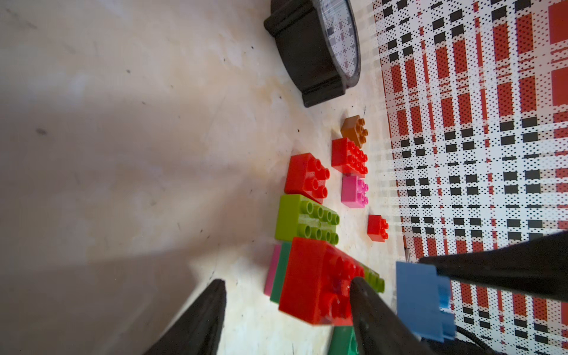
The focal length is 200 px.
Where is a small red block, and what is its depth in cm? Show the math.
Location: (377, 226)
Endpoints: (377, 241), (378, 215)
Span in pixels = √((378 − 377)² + (241 − 215)²) = 26 px
Physical span ≈ 3.9 cm
Depth = focal length × physical span ÷ span in pixels = 200 × 3.9 ÷ 26 = 30.0 cm
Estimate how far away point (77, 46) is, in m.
0.07
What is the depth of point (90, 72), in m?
0.08
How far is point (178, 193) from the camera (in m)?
0.10
